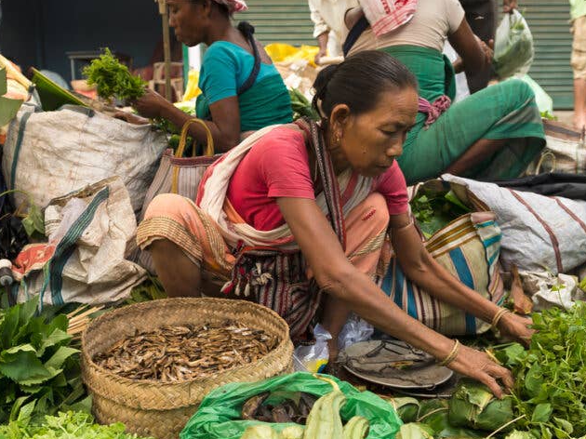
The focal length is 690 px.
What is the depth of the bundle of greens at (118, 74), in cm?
368.9
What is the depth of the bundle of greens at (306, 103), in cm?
430.9
